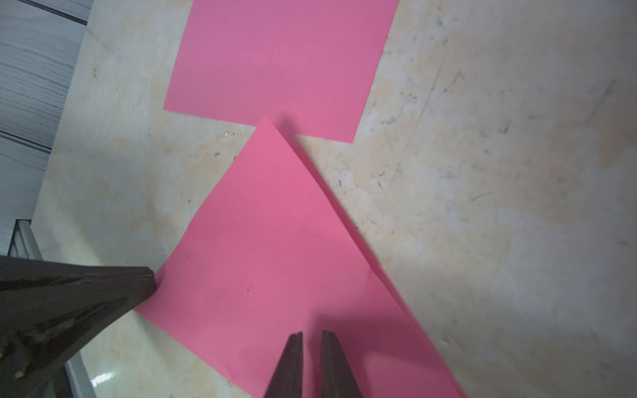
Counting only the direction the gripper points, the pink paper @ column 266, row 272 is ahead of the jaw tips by 1in.
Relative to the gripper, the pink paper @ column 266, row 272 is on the left.
